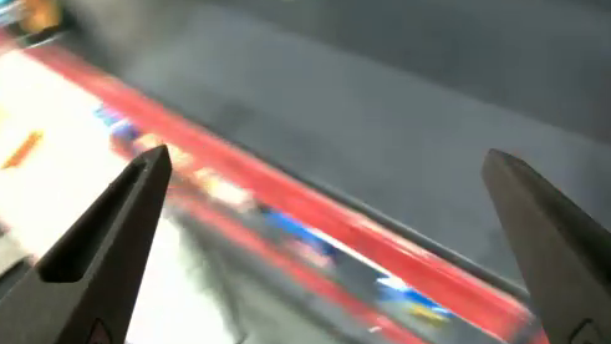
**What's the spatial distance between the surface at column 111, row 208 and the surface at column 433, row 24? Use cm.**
Roughly 36.6 cm.

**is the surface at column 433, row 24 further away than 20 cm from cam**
yes

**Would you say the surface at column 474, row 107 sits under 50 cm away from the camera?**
yes

